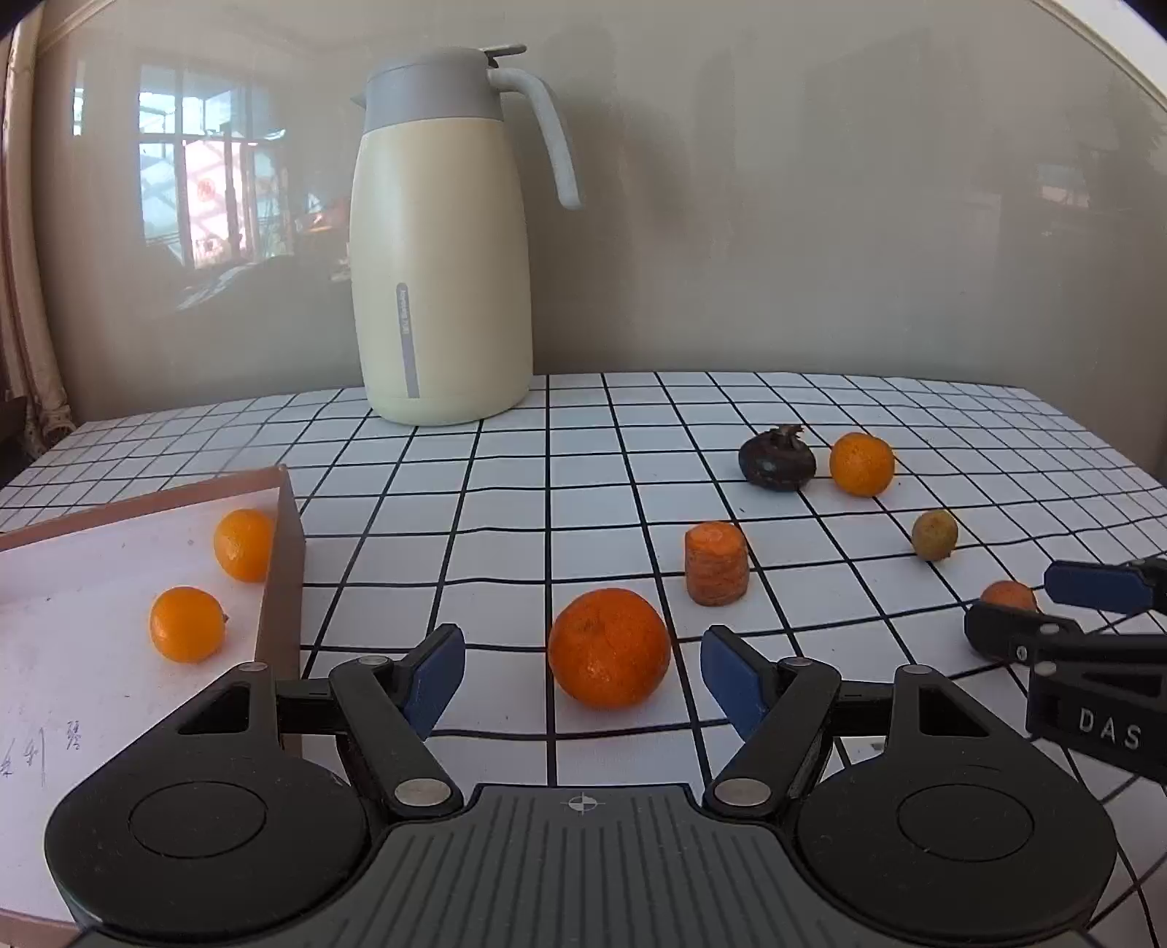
Q: An arm moving in from the image's right side grabs the first object it reaches horizontally. Which is it, the cream thermos jug or the small brown fruit near [933, 531]?
A: the small brown fruit
Q: Imagine looking back at the camera from the far side of the scene. Would the small brown fruit near [933, 531] be on your right or left compared to the cream thermos jug?
A: left
Q: Towing the orange near [610, 650] and the cream thermos jug away from the lens together, is the orange near [610, 650] the trailing one?
A: yes
Q: If a scanner read this picture from top to bottom, which of the cream thermos jug or the orange near [610, 650] would get scanned last?
A: the orange
